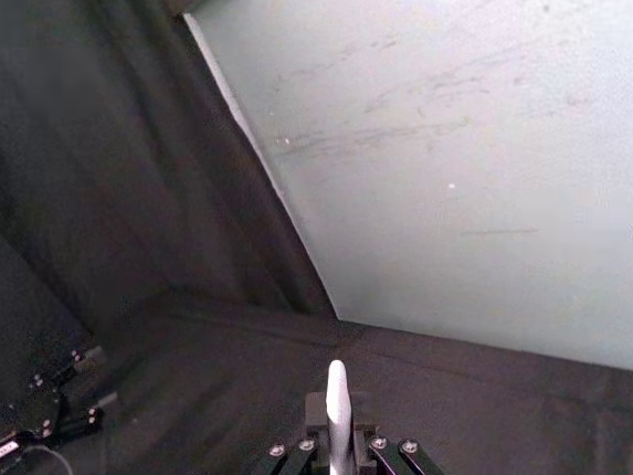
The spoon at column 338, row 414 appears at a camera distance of 14.7 cm.
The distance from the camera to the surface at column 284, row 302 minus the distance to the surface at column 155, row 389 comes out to 43.0 cm.
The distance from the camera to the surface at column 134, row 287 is 91.8 cm.
